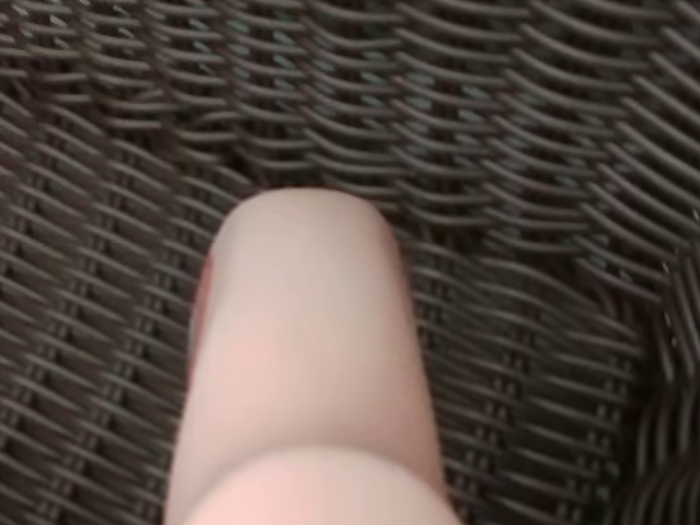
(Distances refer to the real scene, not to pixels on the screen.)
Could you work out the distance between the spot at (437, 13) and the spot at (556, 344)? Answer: 8.1 cm
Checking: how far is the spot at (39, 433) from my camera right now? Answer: 24.9 cm
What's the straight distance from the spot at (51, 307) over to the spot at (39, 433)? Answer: 3.1 cm
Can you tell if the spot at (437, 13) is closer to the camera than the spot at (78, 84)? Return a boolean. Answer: True
